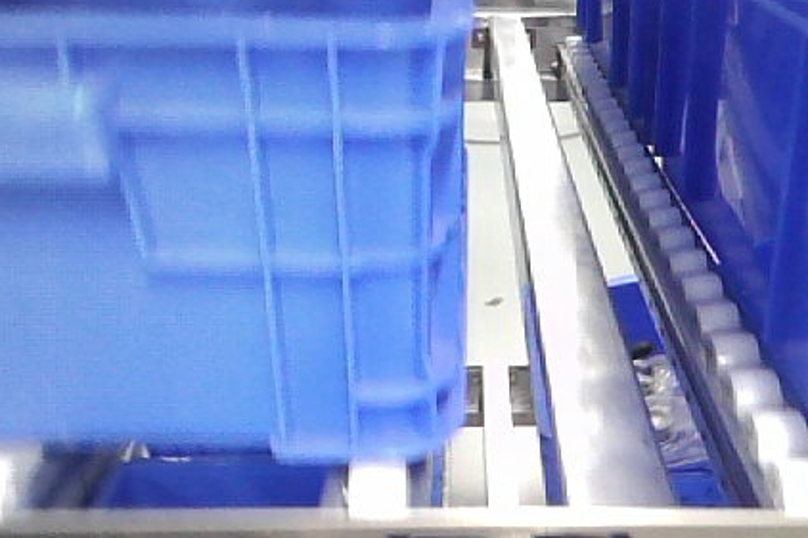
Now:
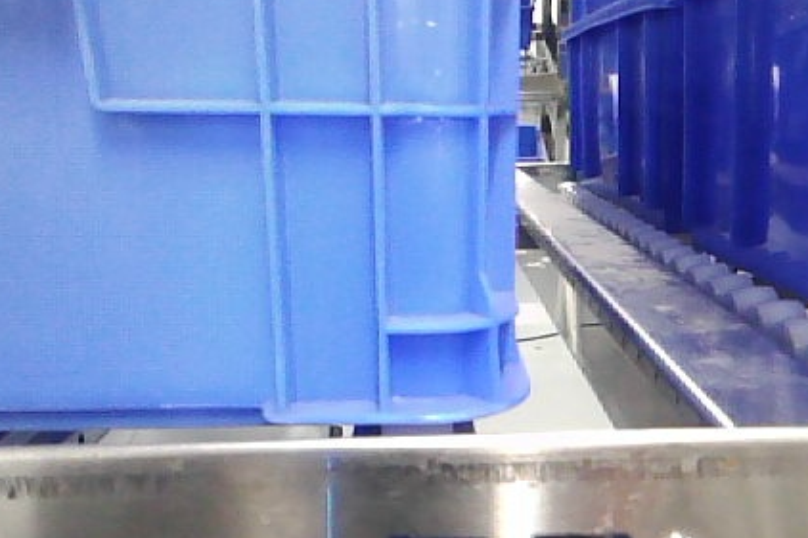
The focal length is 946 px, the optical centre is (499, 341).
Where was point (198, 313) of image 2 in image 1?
[223, 387]
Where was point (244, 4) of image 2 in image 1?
[248, 200]
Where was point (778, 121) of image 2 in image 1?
[719, 113]
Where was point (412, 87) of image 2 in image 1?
[372, 249]
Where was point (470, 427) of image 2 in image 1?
[415, 460]
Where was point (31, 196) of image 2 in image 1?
[104, 316]
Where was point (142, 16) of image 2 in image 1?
[176, 207]
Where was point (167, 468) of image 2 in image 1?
out of view
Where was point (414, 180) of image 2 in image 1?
[374, 306]
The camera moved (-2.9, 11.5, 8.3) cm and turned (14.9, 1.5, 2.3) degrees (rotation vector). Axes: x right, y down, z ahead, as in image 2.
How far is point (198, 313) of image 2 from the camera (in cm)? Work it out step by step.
Match in image 1: (223, 387)
Lens distortion: small
Corrected for the turn = (223, 387) rotated by (-14.9, -1.5, -2.3) degrees = (188, 657)
Disparity in y = 657 - 313 = 344 px
Pixels from centre = 657 - 341 = 316 px
Depth = (focal length × move down - pixels from centre × move ahead) / disparity = (946 × 11.5 - 316 × 8.3) / 344 = (10879 - 2622.8) / 344 = 8256.2 / 344 = 24.0 cm
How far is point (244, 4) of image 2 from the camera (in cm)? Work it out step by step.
Match in image 1: (248, 200)
Lens distortion: small
Corrected for the turn = (248, 200) rotated by (-14.9, -1.5, -2.3) degrees = (222, 458)
Disparity in y = 458 - 4 = 454 px
Pixels from centre = 458 - 341 = 117 px
Depth = (focal length × move down - pixels from centre × move ahead) / disparity = (946 × 11.5 - 117 × 8.3) / 454 = (10879 - 971.1) / 454 = 9907.9 / 454 = 21.8 cm
